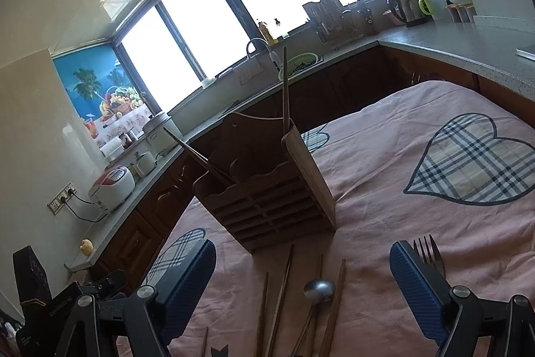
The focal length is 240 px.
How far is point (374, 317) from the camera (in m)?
0.19
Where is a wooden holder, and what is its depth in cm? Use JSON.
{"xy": [279, 199], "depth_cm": 29.3}
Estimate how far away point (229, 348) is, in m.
0.23
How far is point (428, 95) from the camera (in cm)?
46.8
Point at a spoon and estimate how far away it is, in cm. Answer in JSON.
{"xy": [318, 290], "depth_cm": 23.2}
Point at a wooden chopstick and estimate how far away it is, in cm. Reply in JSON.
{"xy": [327, 340], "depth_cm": 18.7}
